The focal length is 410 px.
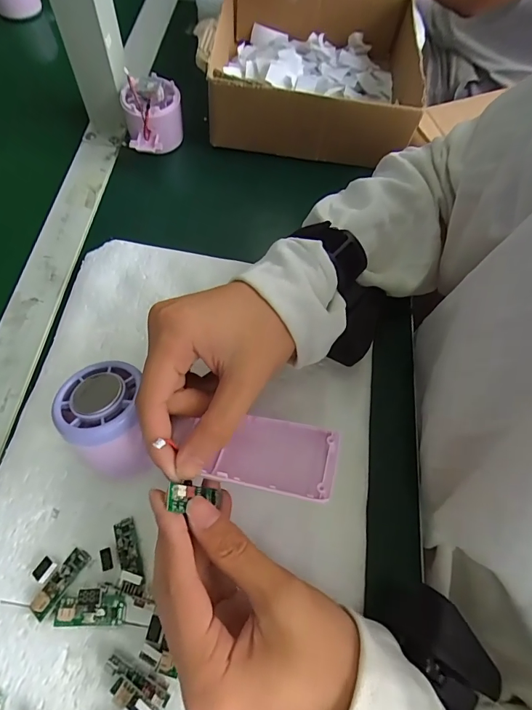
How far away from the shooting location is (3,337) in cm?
32.0

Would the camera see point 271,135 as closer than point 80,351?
No

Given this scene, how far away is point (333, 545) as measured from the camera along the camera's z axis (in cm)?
27.8

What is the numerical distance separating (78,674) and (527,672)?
26.9 centimetres

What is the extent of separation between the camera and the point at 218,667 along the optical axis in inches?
7.07

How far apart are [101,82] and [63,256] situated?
17.5cm

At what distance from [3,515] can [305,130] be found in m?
0.40

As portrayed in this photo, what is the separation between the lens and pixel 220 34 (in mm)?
503

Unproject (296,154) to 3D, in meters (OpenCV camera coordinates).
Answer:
(0.031, -0.206, 0.416)

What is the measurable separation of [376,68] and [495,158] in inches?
11.56

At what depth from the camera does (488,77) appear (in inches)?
28.53

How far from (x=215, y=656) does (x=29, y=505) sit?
16.1 cm

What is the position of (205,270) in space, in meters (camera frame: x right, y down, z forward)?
(-0.053, -0.073, 0.350)

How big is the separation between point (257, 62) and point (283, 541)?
0.47m

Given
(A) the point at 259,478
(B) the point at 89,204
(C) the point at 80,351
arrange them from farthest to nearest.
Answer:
1. (B) the point at 89,204
2. (C) the point at 80,351
3. (A) the point at 259,478

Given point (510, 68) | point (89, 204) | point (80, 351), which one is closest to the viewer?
point (80, 351)

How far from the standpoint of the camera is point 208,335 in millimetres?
214

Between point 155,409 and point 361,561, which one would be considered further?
point 361,561

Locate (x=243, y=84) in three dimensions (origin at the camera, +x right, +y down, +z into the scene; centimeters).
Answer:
(-2.0, -23.9, 35.4)

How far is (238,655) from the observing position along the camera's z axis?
0.18m

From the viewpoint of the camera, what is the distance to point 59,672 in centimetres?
23.7

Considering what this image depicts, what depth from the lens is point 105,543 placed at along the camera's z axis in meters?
0.26

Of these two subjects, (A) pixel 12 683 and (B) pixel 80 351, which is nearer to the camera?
(A) pixel 12 683
